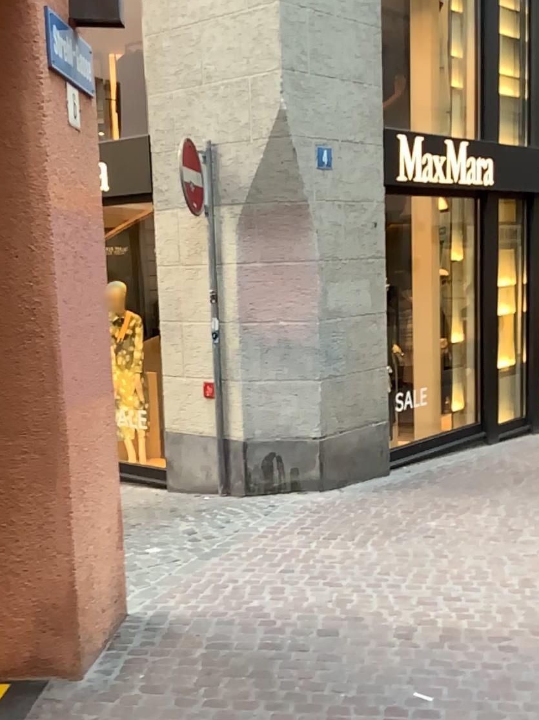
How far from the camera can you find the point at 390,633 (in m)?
4.37

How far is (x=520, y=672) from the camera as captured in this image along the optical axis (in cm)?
388

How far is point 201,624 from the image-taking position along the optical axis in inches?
179

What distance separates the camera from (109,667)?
13.0ft

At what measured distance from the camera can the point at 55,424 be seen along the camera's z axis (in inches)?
153

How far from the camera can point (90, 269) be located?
4146 mm

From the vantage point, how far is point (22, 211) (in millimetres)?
3704

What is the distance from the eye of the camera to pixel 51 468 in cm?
386
